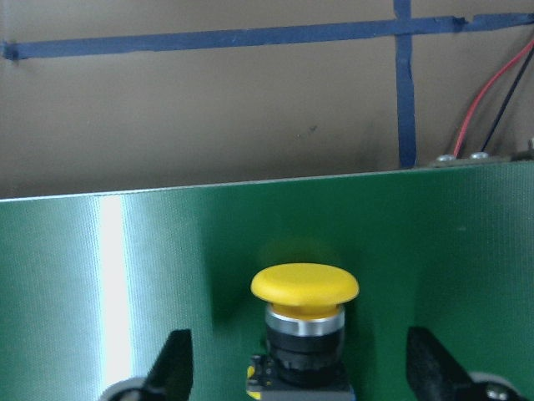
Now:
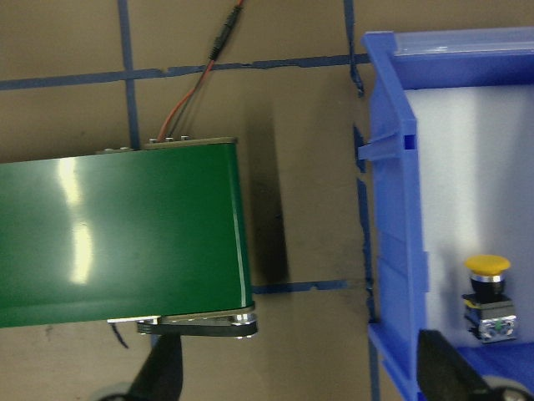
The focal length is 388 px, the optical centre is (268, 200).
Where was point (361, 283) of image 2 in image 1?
out of view
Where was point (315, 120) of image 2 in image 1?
out of view
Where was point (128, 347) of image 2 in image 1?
out of view
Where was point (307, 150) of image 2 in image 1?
out of view
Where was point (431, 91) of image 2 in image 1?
out of view
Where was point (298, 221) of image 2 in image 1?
out of view
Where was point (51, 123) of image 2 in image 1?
[257, 109]
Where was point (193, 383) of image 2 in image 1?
out of view
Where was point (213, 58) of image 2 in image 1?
out of view
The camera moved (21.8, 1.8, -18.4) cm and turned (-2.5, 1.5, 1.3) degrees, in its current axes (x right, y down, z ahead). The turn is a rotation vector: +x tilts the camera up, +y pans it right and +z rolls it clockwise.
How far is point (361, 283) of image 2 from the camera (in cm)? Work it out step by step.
In image 1: out of view, so can't triangulate
Depth ≈ 42.2 cm
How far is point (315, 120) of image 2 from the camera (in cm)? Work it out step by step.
In image 1: out of view, so can't triangulate
Depth ≈ 41.1 cm
